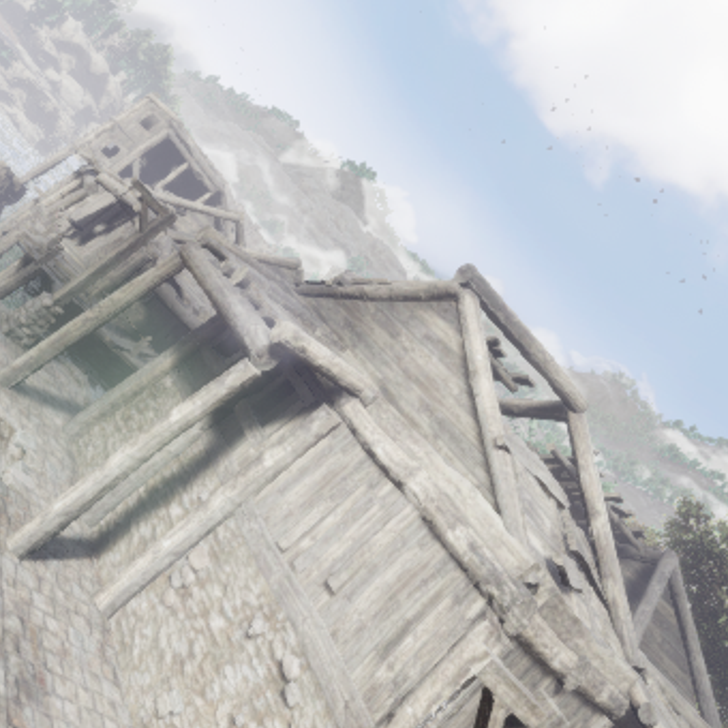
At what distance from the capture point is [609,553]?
1383 cm

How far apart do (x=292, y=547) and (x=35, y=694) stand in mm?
3876

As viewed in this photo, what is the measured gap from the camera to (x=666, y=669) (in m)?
20.9

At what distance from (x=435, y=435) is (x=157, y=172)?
36.2 m

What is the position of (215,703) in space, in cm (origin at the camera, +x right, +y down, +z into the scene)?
(-211, 468, 1062)

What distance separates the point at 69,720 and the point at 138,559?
2.90 m

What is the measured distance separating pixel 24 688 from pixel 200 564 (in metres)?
3.19

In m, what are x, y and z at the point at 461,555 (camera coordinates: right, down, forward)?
(1.35, 2.56, 10.07)

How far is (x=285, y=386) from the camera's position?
551 inches

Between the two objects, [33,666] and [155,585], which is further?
[155,585]

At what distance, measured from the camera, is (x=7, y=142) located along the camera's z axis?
51.5 meters

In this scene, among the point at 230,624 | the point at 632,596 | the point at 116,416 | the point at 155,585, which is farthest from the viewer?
the point at 632,596

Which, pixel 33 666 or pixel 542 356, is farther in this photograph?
pixel 542 356

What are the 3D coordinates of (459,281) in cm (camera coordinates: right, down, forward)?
(176, -161, 1260)

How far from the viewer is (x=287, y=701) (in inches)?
395

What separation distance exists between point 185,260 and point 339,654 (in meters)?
8.10

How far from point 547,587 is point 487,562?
920 millimetres

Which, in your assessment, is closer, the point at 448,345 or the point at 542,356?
the point at 448,345

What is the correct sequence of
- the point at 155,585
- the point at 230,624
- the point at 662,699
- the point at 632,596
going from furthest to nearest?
the point at 632,596, the point at 662,699, the point at 155,585, the point at 230,624

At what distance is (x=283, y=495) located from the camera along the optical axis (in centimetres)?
1225

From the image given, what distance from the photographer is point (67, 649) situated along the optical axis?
1072 cm

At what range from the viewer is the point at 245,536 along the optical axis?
12.0 meters

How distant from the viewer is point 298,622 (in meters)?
10.7
